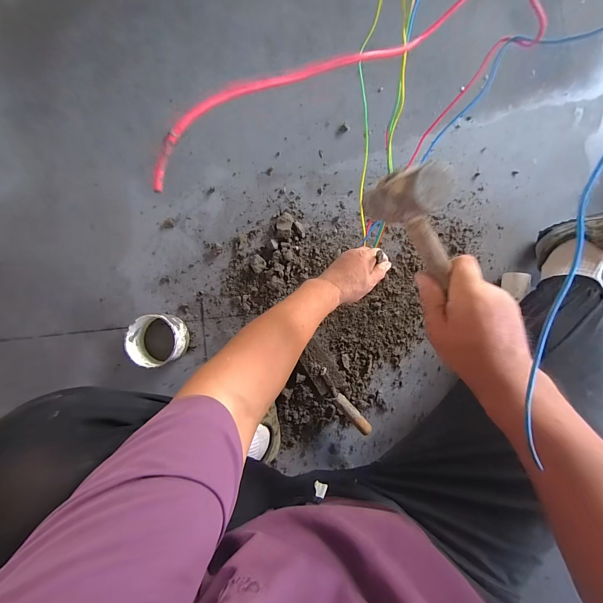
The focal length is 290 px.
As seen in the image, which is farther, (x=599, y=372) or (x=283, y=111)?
(x=283, y=111)

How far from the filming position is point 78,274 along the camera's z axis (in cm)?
67.3

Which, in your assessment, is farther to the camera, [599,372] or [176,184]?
[176,184]

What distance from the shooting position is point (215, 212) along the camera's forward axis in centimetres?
67.6

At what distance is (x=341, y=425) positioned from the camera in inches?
25.07

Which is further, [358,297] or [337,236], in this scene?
[337,236]

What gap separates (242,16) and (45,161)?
23.06 inches

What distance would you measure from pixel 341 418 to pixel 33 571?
55.2cm

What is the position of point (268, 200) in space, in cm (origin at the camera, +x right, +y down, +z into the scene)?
(-7.7, -23.7, 67.2)

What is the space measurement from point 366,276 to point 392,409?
1.152 feet

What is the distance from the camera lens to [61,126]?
678mm

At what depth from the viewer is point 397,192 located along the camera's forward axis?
0.238m

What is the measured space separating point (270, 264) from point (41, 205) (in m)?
0.607

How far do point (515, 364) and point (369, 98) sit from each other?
2.232 feet

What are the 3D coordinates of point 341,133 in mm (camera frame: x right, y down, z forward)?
(95, -396, 673)

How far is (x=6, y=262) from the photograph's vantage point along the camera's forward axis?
0.672 m

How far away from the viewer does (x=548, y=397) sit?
0.249m

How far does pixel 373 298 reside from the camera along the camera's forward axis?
64.9 cm

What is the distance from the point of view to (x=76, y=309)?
692mm

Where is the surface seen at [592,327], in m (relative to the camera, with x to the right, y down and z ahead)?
(0.471, 0.043, 0.462)

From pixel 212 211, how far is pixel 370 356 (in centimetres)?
49.8
